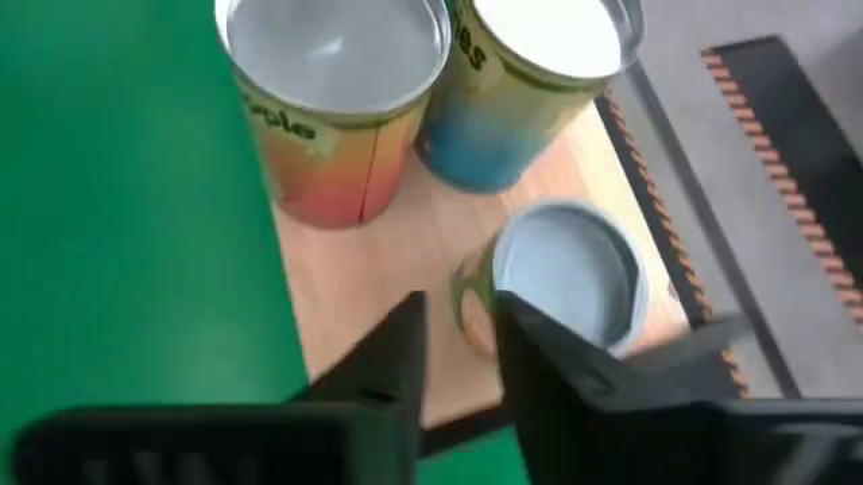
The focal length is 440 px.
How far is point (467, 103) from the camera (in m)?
0.176
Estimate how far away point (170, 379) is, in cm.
30.5
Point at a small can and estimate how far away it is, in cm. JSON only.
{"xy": [558, 256], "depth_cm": 17.6}
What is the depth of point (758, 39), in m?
1.765
